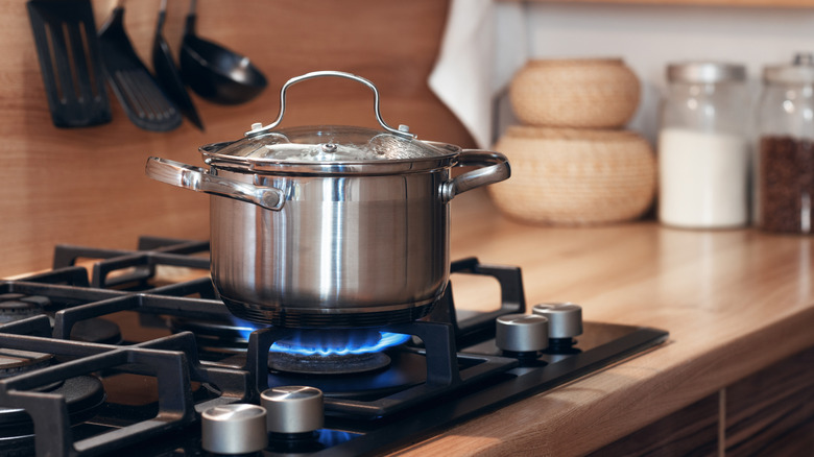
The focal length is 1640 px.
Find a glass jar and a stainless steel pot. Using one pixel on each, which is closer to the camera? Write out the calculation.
Glass jar: at (704, 147), depth ≈ 231.0 cm
Stainless steel pot: at (331, 218), depth ≈ 125.7 cm
Comparison: 125.7 < 231.0
Answer: stainless steel pot
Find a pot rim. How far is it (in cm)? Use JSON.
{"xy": [332, 165], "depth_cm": 124.8}
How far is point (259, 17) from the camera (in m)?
2.12
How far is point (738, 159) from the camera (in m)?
2.32
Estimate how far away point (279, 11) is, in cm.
215.2
